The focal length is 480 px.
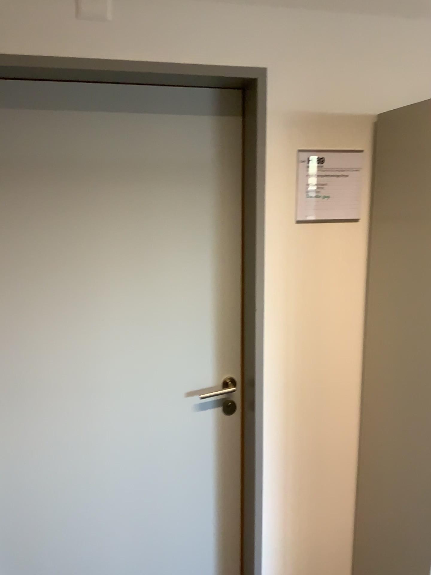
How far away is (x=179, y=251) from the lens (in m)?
1.56

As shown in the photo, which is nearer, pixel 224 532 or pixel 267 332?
pixel 267 332

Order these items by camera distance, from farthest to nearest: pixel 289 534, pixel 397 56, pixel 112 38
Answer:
pixel 289 534 → pixel 397 56 → pixel 112 38

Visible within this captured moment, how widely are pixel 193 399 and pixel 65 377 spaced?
1.43 feet

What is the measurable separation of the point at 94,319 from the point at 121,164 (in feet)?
1.62

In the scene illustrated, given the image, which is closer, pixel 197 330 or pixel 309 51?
pixel 309 51

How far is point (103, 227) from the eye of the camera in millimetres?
1490

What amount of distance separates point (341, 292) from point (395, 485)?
601 millimetres

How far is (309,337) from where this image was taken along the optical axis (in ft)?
5.15

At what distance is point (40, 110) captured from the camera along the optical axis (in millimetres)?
1396

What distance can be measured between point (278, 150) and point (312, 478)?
3.63ft

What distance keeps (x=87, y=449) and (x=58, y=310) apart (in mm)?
487

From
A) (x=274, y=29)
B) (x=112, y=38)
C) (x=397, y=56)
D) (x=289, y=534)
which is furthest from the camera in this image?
(x=289, y=534)

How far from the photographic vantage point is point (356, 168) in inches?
59.3

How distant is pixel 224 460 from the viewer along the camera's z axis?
172 cm

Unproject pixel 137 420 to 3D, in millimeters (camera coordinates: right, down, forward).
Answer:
(-263, 469, 1623)

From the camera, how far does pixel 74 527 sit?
1640 millimetres

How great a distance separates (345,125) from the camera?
1.48 m

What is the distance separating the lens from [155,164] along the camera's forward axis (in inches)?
58.8

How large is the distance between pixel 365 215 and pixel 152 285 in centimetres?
71

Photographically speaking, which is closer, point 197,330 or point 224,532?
point 197,330

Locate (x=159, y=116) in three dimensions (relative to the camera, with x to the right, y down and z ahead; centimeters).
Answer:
(-17, -50, 148)

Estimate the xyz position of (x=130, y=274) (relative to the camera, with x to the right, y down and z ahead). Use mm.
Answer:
(-270, -23, 1534)
